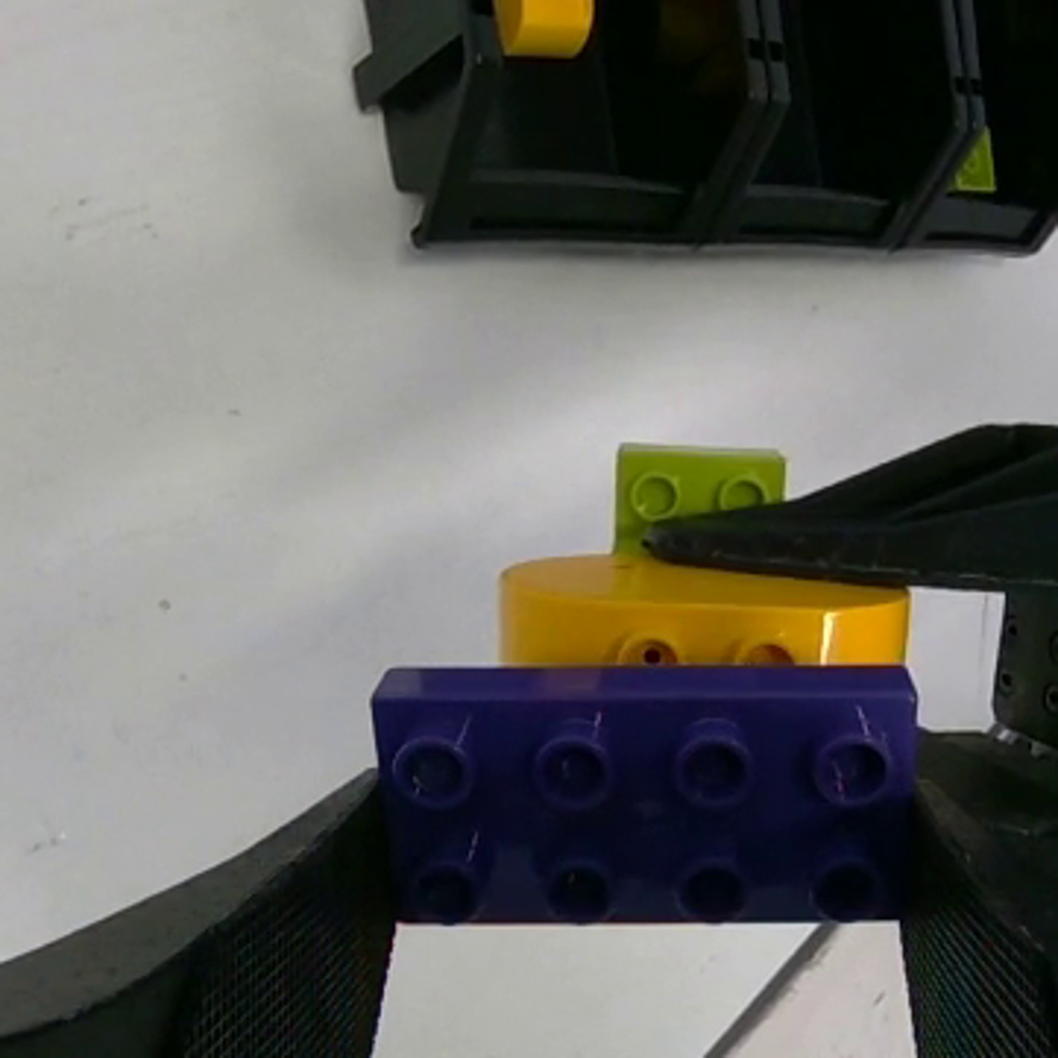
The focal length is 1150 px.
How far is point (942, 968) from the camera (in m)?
0.12
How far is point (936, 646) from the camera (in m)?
0.60
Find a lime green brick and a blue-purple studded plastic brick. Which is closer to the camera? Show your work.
Lime green brick: pixel (663, 482), depth ≈ 18.3 cm
Blue-purple studded plastic brick: pixel (631, 795), depth ≈ 13.1 cm
Depths: 13.1 < 18.3
Closer: blue-purple studded plastic brick
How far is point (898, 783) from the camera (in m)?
0.13
